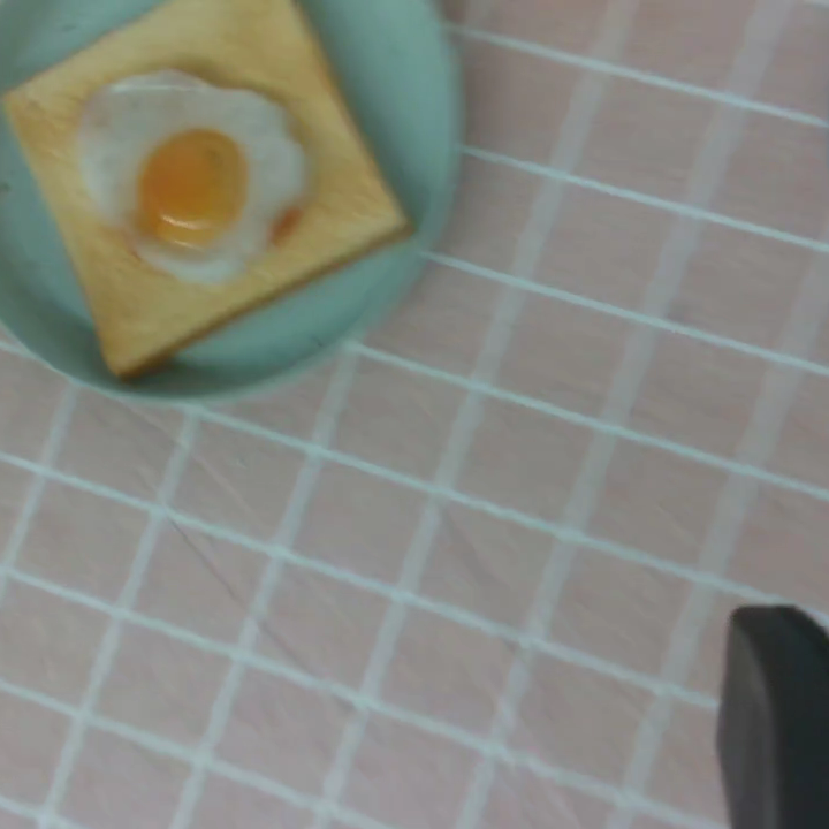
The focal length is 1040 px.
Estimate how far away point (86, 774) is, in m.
0.39
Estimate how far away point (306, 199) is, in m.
0.37
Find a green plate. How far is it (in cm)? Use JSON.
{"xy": [386, 44], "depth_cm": 38.1}
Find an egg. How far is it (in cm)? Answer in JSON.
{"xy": [191, 159], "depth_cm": 36.9}
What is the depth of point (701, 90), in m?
0.37
